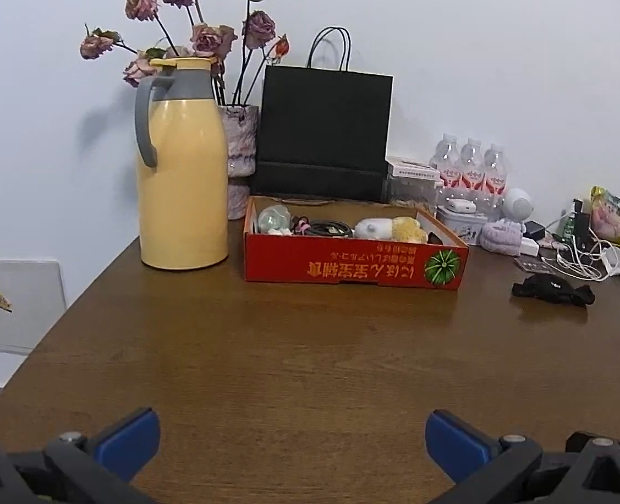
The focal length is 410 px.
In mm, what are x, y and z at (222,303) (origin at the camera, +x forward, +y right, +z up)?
(487, -106, -62)

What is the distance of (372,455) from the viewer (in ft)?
0.921

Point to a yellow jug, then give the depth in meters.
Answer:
(179, 166), 0.519 meters

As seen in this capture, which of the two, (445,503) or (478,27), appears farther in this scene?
(478,27)

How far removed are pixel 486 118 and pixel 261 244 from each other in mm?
648

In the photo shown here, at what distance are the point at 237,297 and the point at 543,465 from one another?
0.455 m

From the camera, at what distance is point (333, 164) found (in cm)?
78.7

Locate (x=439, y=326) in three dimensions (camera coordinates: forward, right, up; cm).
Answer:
(47.8, 16.0, -8.7)

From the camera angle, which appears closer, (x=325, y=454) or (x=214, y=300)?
(x=325, y=454)

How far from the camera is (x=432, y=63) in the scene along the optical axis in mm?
811

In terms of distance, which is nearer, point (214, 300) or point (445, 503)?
point (445, 503)

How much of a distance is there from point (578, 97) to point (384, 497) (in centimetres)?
102.9

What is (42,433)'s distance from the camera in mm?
256

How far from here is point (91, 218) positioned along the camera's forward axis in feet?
2.986

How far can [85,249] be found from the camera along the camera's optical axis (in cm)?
93.5

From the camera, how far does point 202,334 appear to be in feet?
1.374

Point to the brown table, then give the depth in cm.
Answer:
[294, 347], 41.1 cm

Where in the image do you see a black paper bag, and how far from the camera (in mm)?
(319, 134), 769 mm

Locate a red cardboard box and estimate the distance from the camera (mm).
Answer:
[352,263], 551 mm

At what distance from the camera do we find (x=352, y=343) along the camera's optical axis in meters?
0.426

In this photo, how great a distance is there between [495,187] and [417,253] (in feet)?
1.449
